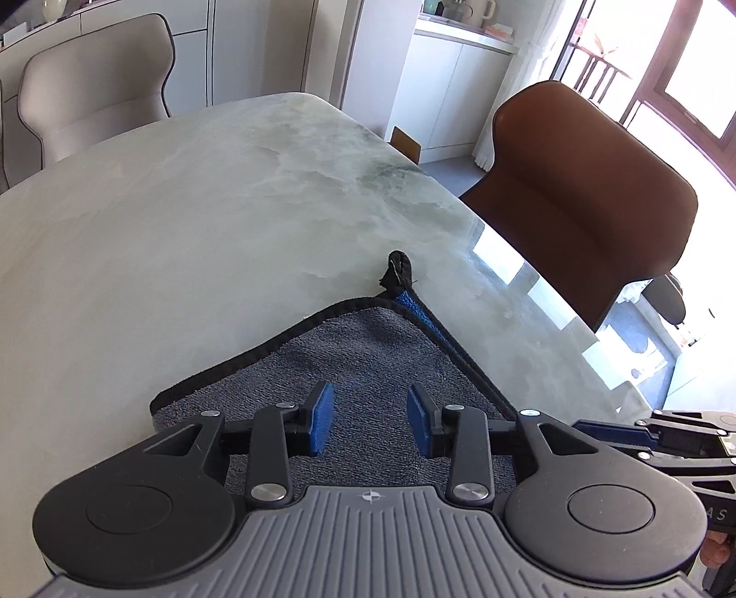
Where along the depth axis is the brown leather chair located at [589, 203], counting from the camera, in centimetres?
54.5 centimetres
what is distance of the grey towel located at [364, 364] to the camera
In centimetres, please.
20.2 centimetres
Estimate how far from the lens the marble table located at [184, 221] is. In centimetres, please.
25.6 centimetres
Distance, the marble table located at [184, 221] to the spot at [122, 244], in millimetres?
60 millimetres
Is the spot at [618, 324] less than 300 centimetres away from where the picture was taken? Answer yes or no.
yes
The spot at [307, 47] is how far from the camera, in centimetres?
100.5 centimetres
